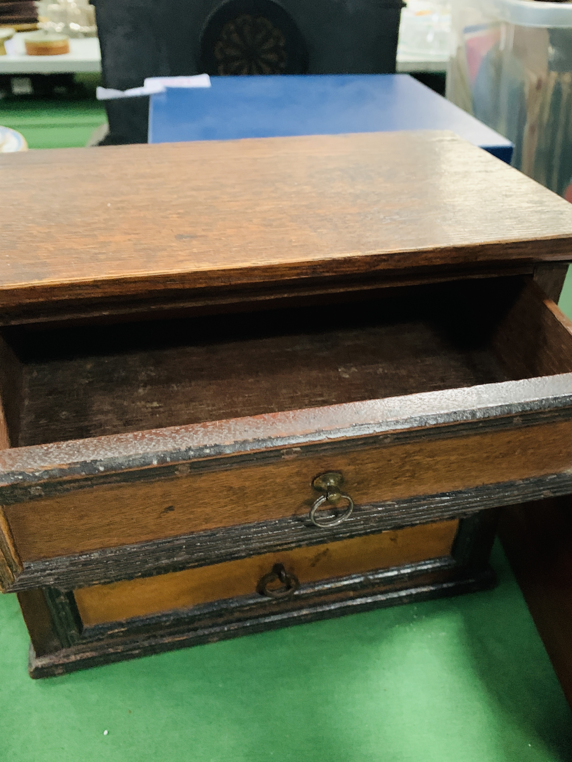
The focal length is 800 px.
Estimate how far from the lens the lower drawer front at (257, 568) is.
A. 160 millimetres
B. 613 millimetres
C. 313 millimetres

B

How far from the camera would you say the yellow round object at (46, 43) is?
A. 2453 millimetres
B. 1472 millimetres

B

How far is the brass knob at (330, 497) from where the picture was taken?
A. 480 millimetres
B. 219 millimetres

A

